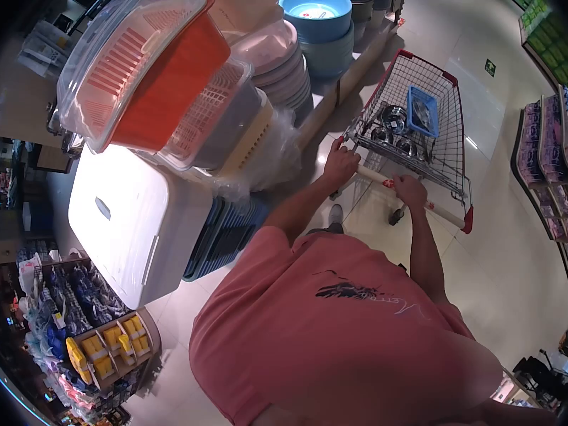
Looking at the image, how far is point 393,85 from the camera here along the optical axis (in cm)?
98.6

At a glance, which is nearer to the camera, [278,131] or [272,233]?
[272,233]

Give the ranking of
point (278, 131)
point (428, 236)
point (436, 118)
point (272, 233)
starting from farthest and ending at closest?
point (436, 118) → point (278, 131) → point (428, 236) → point (272, 233)

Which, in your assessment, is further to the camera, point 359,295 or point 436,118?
point 436,118

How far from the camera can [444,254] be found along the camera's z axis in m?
1.318

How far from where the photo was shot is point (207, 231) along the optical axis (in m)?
0.771

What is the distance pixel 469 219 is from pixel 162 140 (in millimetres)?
851

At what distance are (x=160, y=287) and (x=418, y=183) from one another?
835 millimetres

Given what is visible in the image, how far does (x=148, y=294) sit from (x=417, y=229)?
767mm

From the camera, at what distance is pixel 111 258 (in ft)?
1.745

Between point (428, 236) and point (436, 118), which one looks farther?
point (436, 118)

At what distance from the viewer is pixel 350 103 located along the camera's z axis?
4.857 feet

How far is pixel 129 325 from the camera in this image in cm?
155.4

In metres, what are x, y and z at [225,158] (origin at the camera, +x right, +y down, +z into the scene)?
(-0.174, -0.163, 0.615)

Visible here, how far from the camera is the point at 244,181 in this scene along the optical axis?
2.475 ft

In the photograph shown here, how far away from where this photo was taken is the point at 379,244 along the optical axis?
142.8 centimetres

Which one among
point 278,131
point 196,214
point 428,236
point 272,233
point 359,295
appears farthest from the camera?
point 278,131

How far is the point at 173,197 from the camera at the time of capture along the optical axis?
1.596 feet

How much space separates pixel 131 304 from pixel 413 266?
802mm

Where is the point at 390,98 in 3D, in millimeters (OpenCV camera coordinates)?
(597, -655, 1007)

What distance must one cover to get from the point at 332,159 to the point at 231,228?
51.1 centimetres

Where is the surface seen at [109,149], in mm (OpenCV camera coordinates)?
(-600, -221, 541)

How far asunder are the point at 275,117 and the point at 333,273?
60.2 centimetres
